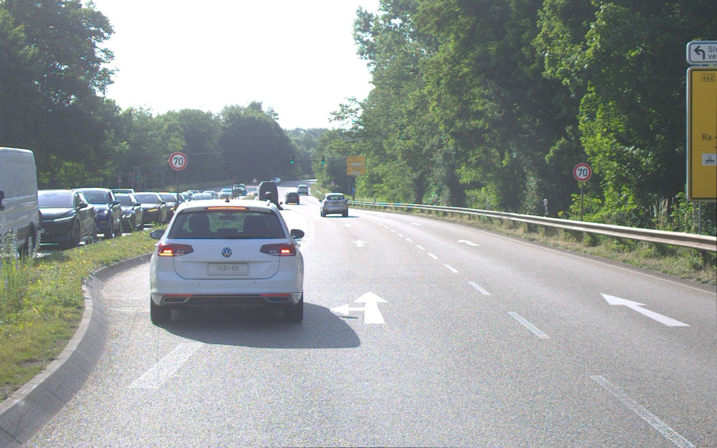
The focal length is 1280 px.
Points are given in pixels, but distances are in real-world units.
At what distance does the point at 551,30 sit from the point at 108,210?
21.7 m

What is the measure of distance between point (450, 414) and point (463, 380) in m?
1.60

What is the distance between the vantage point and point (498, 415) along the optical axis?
890cm

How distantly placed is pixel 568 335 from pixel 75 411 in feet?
22.0

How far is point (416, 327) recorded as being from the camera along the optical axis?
1460cm

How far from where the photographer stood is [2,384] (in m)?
9.12

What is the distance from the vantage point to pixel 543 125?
5643cm

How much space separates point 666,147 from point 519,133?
25319 millimetres

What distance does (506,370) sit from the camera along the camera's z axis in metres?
11.0

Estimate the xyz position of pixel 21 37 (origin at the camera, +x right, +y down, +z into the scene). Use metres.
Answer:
(-20.59, -11.13, 78.78)

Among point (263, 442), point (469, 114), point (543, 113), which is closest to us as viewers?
point (263, 442)

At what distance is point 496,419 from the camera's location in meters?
8.77

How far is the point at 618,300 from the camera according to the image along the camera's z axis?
18.4m

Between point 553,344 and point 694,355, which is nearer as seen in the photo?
point 694,355

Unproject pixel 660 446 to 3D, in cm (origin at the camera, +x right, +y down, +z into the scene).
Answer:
(186, 138, 782)

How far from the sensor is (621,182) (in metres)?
44.3

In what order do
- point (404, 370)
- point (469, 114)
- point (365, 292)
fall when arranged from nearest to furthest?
point (404, 370) < point (365, 292) < point (469, 114)

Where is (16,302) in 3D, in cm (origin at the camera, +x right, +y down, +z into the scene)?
(-361, 87, 1359)

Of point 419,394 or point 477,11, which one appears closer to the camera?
point 419,394

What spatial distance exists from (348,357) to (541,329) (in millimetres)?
3250

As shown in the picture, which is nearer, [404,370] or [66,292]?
[404,370]

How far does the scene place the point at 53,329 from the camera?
12.4 metres

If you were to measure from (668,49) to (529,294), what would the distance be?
813 inches
